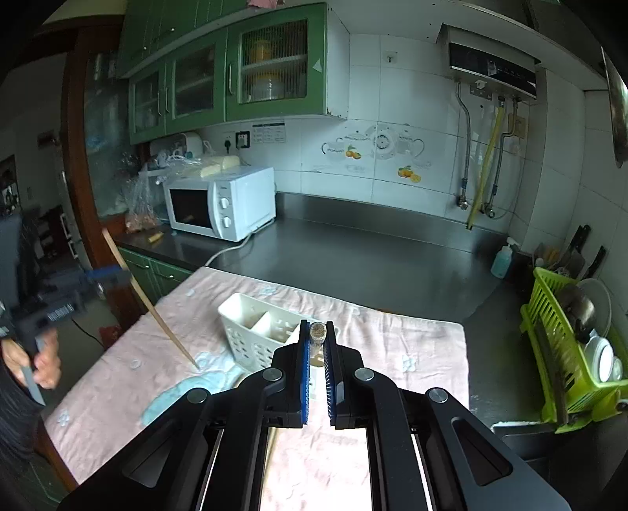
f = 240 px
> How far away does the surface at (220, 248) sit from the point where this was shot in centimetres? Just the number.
87.1
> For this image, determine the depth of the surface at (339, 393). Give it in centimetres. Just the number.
6.7
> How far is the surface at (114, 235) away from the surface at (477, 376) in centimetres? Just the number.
164.4
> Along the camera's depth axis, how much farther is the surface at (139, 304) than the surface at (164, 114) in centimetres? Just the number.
46.8
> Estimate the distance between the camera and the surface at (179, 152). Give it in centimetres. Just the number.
98.1
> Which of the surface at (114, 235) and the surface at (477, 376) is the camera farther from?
surface at (114, 235)
